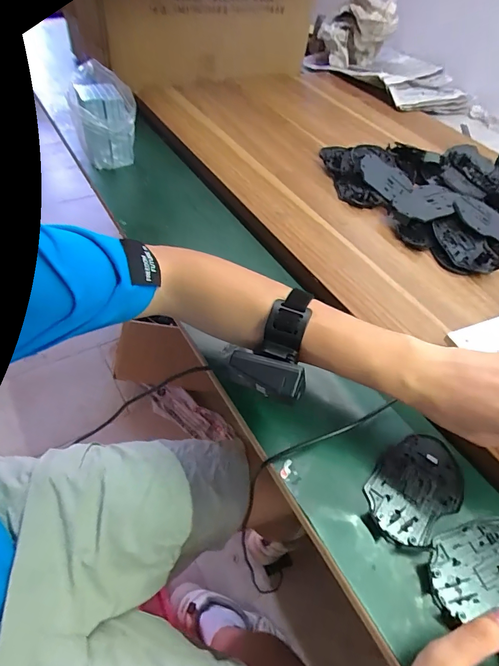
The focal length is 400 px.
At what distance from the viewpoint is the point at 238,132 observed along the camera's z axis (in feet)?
2.496

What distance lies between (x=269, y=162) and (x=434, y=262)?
0.332 meters

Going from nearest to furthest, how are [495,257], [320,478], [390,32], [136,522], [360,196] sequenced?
[320,478], [136,522], [495,257], [360,196], [390,32]

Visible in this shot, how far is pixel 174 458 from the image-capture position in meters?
0.512

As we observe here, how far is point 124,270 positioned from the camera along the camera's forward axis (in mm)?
346

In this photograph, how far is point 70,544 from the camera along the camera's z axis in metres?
0.441

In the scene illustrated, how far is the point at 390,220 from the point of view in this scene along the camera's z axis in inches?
23.93

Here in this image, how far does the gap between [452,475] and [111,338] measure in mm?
1181

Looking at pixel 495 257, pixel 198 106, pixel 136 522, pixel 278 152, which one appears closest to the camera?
pixel 136 522

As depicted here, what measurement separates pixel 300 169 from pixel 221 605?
86.1 cm

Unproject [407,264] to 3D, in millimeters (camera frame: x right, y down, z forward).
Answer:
(222, -96, 557)

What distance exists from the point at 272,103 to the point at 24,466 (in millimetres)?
829

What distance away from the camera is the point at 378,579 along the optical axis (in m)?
0.331

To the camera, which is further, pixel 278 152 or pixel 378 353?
pixel 278 152

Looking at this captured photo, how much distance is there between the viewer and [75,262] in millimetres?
322

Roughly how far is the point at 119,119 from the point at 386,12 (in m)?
0.710

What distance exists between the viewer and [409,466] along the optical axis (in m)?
0.388

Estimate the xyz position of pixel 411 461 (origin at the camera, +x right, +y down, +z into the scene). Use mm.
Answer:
(160, 126, 392)

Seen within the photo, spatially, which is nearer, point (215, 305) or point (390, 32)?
point (215, 305)

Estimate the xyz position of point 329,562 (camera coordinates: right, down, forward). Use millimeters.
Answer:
(68, 197, 340)

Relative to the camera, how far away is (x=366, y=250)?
0.568 metres

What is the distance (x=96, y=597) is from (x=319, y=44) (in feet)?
4.170

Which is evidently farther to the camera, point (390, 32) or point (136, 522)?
point (390, 32)
